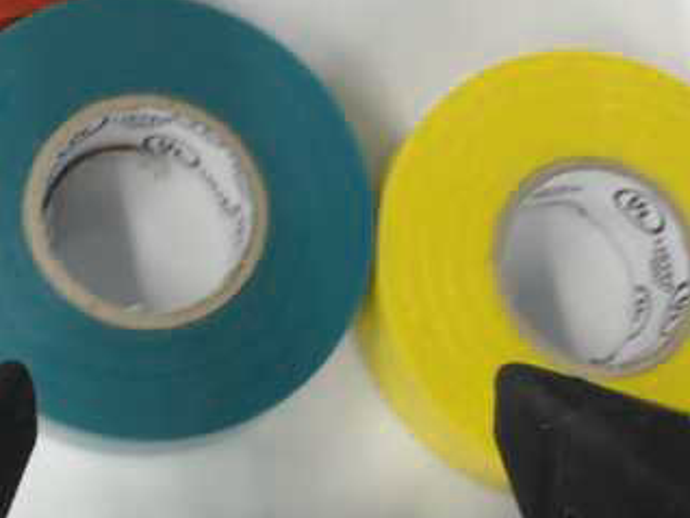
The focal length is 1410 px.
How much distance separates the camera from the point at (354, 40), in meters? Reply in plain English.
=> Along the camera's viewing axis, the point at (354, 40) is 0.25 meters out.
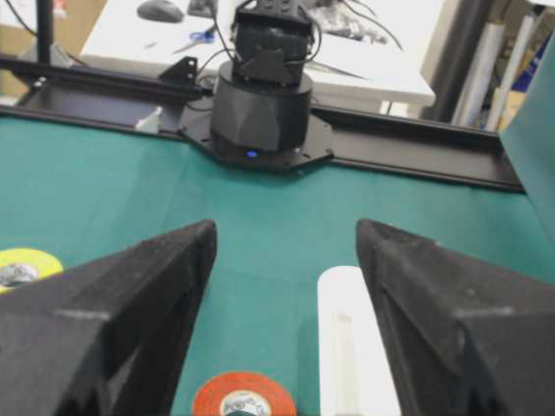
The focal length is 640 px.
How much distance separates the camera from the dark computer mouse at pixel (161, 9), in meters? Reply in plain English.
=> Along the camera's viewing axis, the dark computer mouse at pixel (161, 9) is 1.53 meters out.
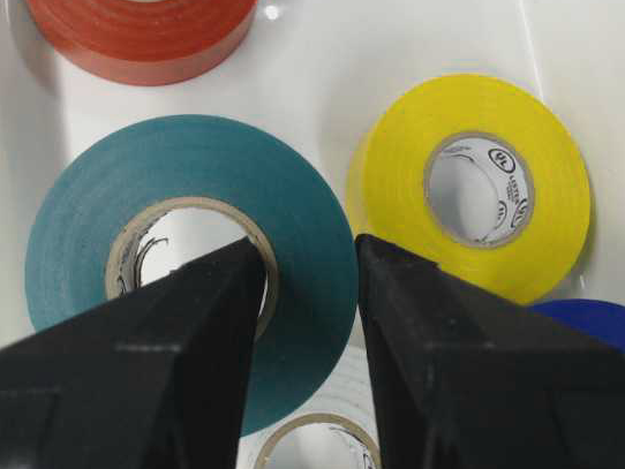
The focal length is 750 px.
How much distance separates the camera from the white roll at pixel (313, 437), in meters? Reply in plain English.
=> Along the camera's viewing axis, the white roll at pixel (313, 437) is 0.21 meters out.
